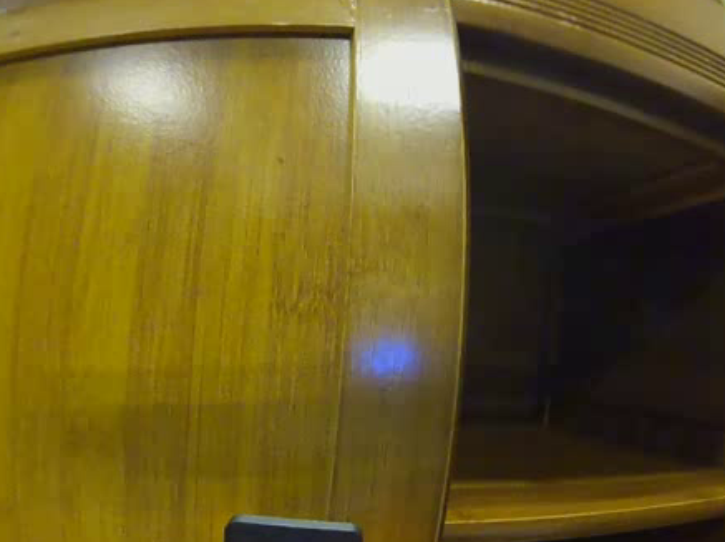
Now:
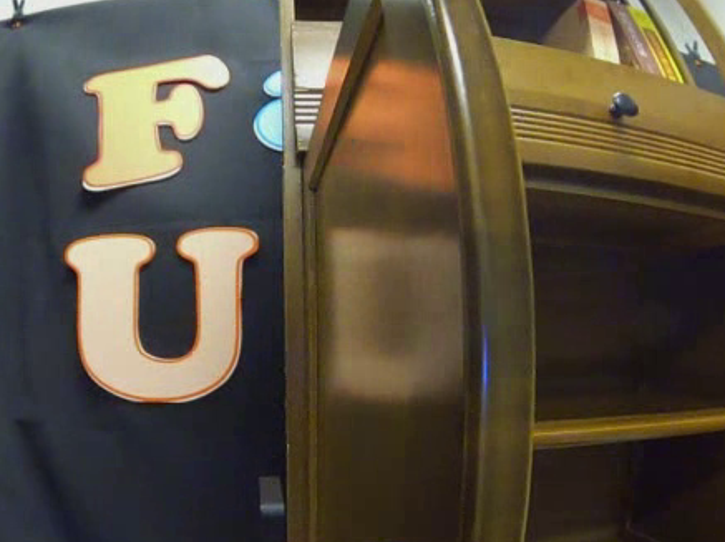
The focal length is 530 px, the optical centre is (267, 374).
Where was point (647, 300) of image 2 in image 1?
[562, 294]
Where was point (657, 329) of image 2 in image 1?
[571, 334]
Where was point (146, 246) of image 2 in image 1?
out of view
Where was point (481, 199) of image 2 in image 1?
moved
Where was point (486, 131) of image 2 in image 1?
moved
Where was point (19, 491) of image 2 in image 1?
out of view
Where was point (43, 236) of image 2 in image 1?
out of view
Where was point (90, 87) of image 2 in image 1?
out of view
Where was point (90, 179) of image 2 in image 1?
out of view
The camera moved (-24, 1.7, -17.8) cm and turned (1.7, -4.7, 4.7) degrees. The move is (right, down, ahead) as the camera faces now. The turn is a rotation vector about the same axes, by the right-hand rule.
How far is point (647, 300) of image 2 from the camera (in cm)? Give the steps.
In image 1: (562, 294)
Lens distortion: too large to triangulate
Depth by eye ≈ 69.4 cm
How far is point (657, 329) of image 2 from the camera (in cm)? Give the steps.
In image 1: (571, 334)
Lens distortion: too large to triangulate
Depth by eye ≈ 66.9 cm
